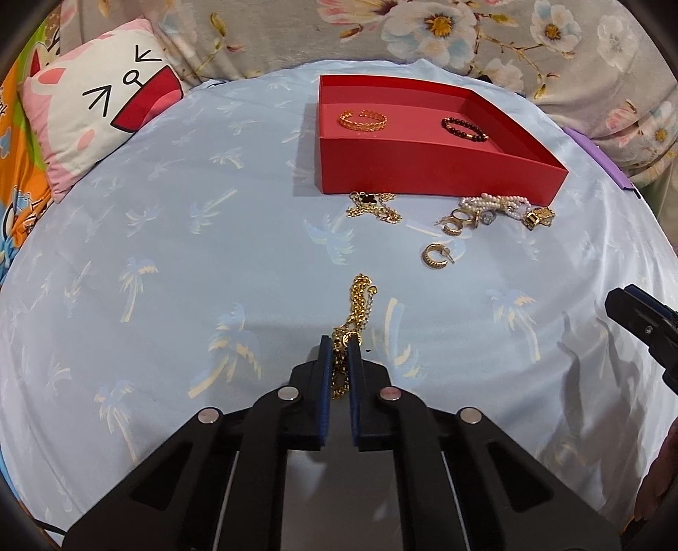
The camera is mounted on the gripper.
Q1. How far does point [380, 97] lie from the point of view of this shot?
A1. 12.7 in

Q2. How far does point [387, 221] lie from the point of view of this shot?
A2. 7.1 in

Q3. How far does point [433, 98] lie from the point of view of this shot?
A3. 12.7 in

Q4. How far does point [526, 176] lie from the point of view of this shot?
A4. 7.1 in

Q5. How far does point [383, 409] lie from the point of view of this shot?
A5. 2.9 in

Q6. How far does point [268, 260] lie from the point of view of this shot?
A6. 6.3 in

